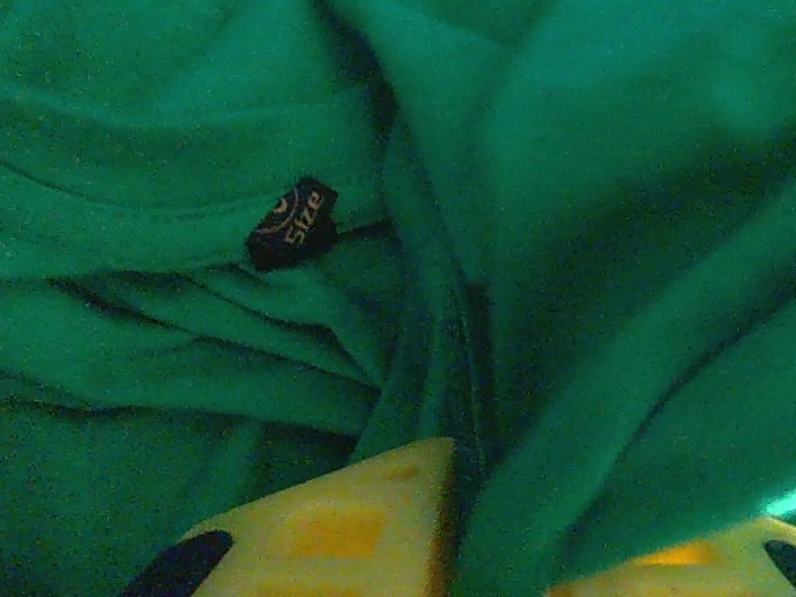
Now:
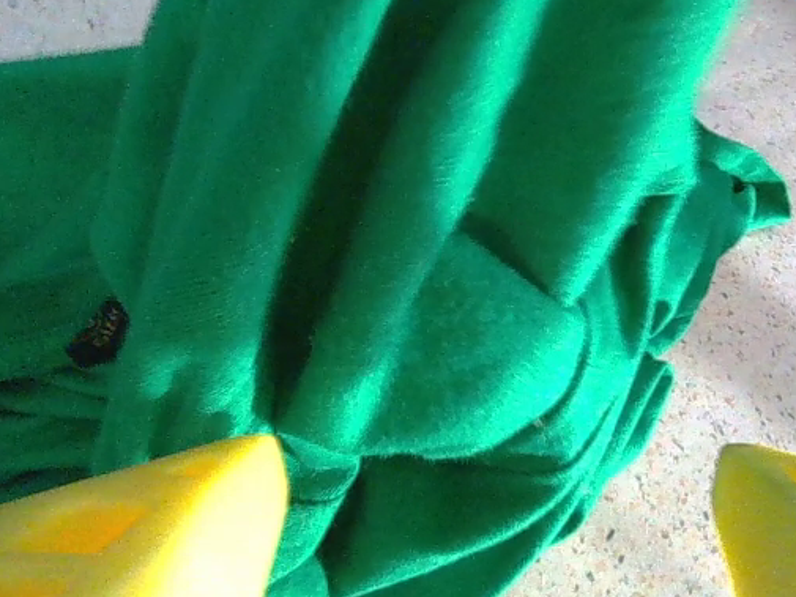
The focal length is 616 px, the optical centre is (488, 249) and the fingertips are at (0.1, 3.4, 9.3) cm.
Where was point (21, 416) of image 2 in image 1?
[154, 326]
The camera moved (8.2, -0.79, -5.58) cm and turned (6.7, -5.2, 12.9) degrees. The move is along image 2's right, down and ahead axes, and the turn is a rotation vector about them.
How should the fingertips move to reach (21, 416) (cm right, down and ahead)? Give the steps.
Match in image 1: (154, 326)
Lens distortion: small
With the camera's turn undone = (154, 326) rotated by (-6.7, 5.2, -12.9) degrees = (247, 461)
Parallax in x = 247 - 21 = 226 px
Pixels from centre = 247 - 488 = -241 px
Depth = (focal length · move right - pixels from centre · move ahead) / parallax = (616 · 8.2 - (-241) · (-5.58)) / 226 = (5051.2 - 1344.78) / 226 = 3706.42 / 226 = 16.4 cm
Right of the camera ≈ -12.6 cm
Down from the camera ≈ 4.5 cm
Offset = (right, down, depth) - fingertips = (-12.6, 4.5, 16.4) - (0.1, 3.4, 9.3) = (-12.7, 1.1, 7.1) cm
Between the fingers? no
